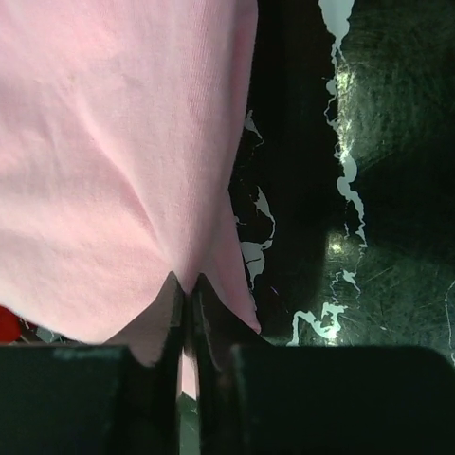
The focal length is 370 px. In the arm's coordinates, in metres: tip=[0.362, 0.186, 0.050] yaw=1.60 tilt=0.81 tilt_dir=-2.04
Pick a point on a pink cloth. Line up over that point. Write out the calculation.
Pink cloth: at (67, 130)
Spot straight below the gripper: (229, 252)
Gap right in the picture ≈ -0.081 m
Gap up in the picture ≈ 0.045 m
Picture right, in the arm's axes = (cos(yaw), sin(yaw)) = (cos(1.60), sin(1.60)) = (-0.029, 1.000)
Picture up, in the arm's axes = (-sin(yaw), cos(yaw)) = (-1.000, -0.029)
Move = gap right × picture right + gap up × picture up = -0.081 × (-0.029, 1.000) + 0.045 × (-1.000, -0.029) = (-0.043, -0.082) m
Goal = tip + move = (0.362, 0.186) + (-0.043, -0.082) = (0.319, 0.104) m
Length of the move = √((-0.043)² + (-0.082)²) = 0.093 m
Lined up before moving (within 0.02 m)? 0.093 ≥ 0.02, so no
